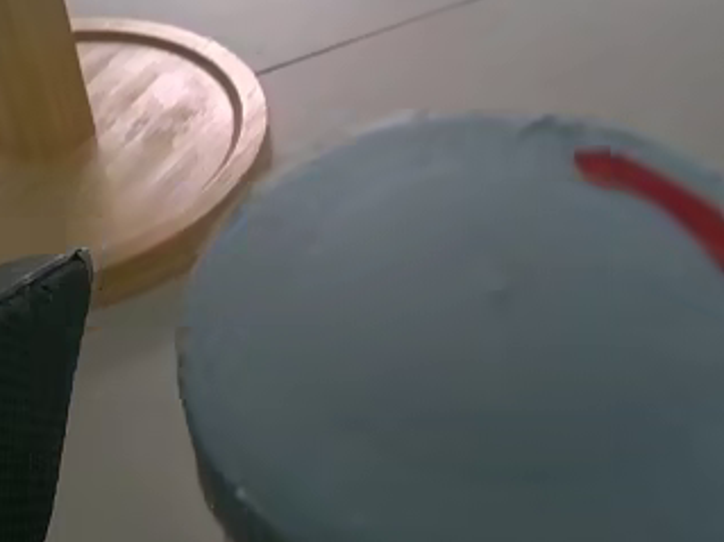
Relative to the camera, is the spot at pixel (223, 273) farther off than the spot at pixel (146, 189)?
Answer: No
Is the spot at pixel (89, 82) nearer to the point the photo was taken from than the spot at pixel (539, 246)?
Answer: No
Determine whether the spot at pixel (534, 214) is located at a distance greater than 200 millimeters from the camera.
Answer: No
